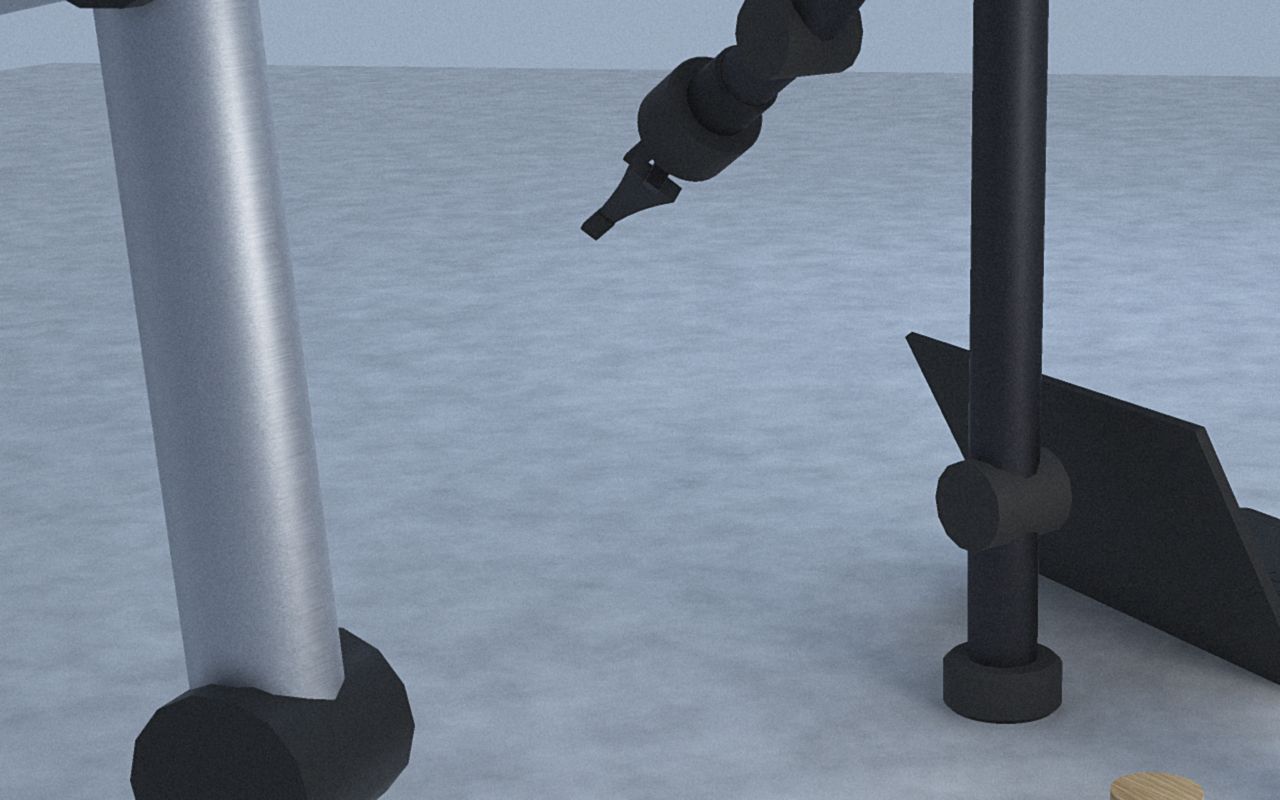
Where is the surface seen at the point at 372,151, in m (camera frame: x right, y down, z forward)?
(-0.550, -0.511, 4.635)

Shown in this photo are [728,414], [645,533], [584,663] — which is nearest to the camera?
[584,663]

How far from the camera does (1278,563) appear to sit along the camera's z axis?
178.1 cm

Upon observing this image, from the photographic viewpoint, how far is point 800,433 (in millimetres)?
2275

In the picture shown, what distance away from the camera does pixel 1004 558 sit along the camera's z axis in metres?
1.49

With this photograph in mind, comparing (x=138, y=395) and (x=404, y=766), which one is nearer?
(x=404, y=766)

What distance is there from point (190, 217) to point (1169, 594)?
2.788ft

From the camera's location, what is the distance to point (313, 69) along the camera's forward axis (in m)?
6.57

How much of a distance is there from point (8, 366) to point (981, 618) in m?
1.56

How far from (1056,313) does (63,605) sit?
56.37 inches

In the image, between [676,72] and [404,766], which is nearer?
[404,766]

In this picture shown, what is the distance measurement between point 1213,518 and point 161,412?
735 millimetres

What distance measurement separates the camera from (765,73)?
1575 millimetres

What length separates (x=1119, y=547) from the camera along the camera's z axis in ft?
5.42

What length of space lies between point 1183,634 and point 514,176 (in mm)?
2694

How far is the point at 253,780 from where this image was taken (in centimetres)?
109.9

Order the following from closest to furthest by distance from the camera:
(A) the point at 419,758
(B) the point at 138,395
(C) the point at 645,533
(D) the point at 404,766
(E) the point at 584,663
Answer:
(D) the point at 404,766 < (A) the point at 419,758 < (E) the point at 584,663 < (C) the point at 645,533 < (B) the point at 138,395

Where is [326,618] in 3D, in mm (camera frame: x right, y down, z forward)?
(-157, 110, 1130)

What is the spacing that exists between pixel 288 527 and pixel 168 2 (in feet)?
0.85

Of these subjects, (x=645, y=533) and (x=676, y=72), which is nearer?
(x=676, y=72)

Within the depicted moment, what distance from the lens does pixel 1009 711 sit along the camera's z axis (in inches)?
59.02

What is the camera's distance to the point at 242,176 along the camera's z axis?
106.8cm

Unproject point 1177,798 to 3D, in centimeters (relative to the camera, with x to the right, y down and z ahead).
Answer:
(30.5, 22.6, 127.9)
